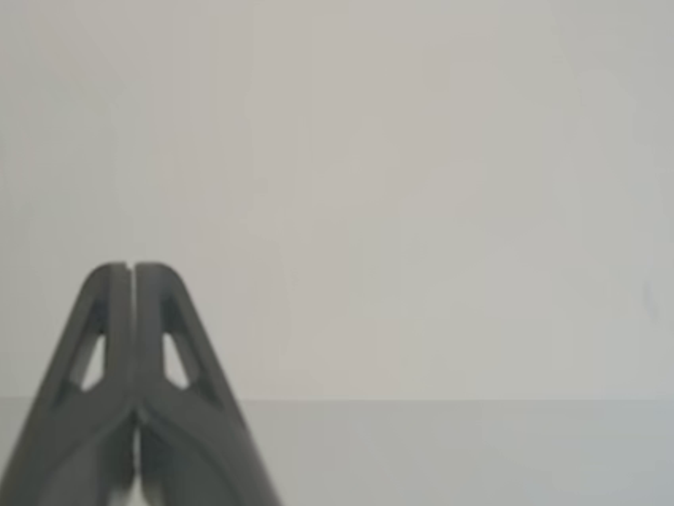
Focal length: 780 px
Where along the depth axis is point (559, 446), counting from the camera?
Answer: 906 millimeters
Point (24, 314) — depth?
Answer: 735 millimeters
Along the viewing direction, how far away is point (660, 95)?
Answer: 638 millimeters
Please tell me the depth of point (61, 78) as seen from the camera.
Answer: 581 millimeters
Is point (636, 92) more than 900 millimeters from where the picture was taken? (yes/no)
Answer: no
